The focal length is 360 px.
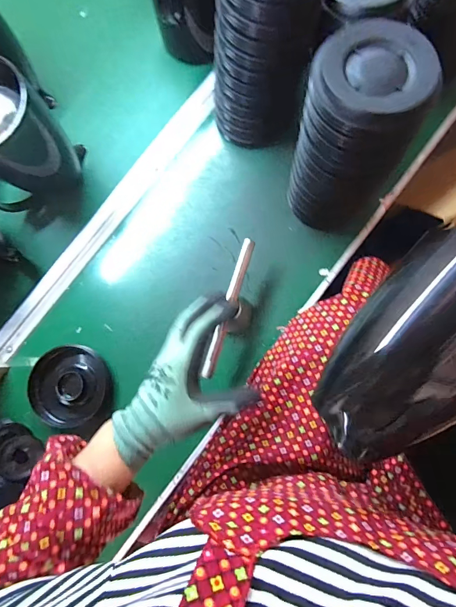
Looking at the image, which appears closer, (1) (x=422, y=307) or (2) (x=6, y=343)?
(1) (x=422, y=307)

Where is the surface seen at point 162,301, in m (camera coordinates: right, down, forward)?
(-0.106, -0.002, 0.580)

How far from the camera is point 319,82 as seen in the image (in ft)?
1.169

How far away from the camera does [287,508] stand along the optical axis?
27.3cm

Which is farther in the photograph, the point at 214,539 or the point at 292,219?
the point at 292,219

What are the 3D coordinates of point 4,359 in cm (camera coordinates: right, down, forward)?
(-36.4, 9.2, 58.1)

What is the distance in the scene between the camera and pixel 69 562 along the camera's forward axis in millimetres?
312

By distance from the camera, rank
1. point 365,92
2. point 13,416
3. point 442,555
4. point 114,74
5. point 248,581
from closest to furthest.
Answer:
point 248,581 < point 442,555 < point 365,92 < point 13,416 < point 114,74

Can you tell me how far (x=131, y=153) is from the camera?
0.625 metres

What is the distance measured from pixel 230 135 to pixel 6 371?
53.1cm

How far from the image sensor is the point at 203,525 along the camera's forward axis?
0.793 ft

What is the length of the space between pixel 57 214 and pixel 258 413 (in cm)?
48.0

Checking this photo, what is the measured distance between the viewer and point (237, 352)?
0.543 m

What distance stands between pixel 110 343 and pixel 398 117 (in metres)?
0.490

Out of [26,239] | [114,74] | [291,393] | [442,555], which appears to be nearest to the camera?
[442,555]

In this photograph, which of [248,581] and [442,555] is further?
[442,555]

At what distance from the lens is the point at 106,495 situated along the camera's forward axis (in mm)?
317

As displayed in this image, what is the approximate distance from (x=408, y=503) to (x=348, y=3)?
2.021ft

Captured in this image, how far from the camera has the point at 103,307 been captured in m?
0.575

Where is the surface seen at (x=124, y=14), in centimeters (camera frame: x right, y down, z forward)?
(-19.4, -54.5, 68.2)

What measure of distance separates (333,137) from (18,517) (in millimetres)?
487

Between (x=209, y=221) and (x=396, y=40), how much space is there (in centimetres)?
33.0

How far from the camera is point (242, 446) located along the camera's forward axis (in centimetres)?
42.2
